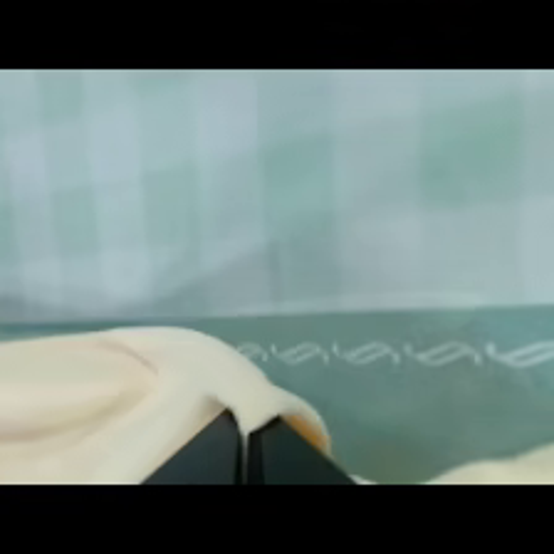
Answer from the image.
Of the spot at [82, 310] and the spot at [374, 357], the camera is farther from the spot at [82, 310].
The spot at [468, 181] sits 233 millimetres from the camera.
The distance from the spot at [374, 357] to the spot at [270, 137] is 118 millimetres.
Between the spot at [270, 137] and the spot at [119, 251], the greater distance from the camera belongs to the spot at [119, 251].
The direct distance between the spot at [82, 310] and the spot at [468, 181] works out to 244 millimetres.
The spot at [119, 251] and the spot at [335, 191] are 142 millimetres apart.
